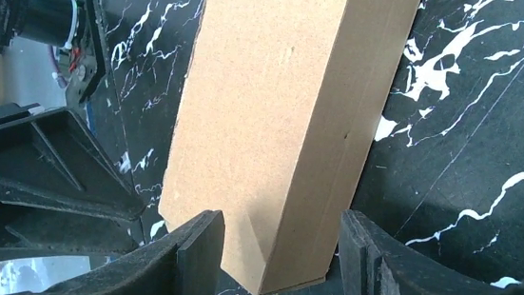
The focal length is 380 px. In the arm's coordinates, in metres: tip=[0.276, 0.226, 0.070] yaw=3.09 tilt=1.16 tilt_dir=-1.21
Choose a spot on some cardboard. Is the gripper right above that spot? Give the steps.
Cardboard: at (305, 24)
Going straight down, the gripper lands at: (291, 217)
Gap right in the picture ≈ 0.015 m
Gap up in the picture ≈ 0.076 m
Picture right, in the arm's axes = (cos(yaw), sin(yaw)) = (cos(3.09), sin(3.09)) = (-0.999, 0.052)
Picture up, in the arm's axes = (-sin(yaw), cos(yaw)) = (-0.052, -0.999)
Move = gap right * picture right + gap up * picture up = 0.015 * (-0.999, 0.052) + 0.076 * (-0.052, -0.999) = (-0.019, -0.075) m
New position = tip + move = (0.276, 0.226) + (-0.019, -0.075) = (0.257, 0.151) m
Length of the move = sqrt((-0.019)^2 + (-0.075)^2) = 0.077 m
Lined up (within 0.02 m)? 0.077 >= 0.02, so no
